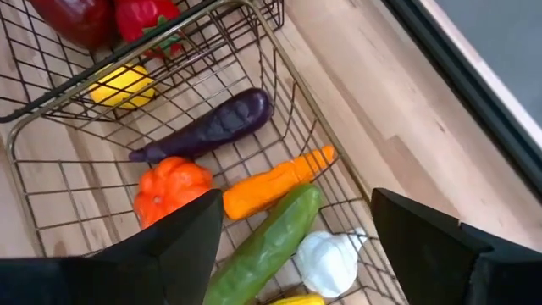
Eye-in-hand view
lateral move to align with the carrot at (275, 183): left: 0.010 m
the orange pumpkin at (169, 188) lateral displacement from the jaws: left: 0.107 m
gripper-frame offset to the cucumber at (267, 241): left: 0.018 m, down: 0.110 m and forward: 0.114 m
end effector lateral offset to the eggplant at (207, 125): left: 0.080 m
remaining stroke from fingertips to the eggplant at (207, 125): 0.179 m
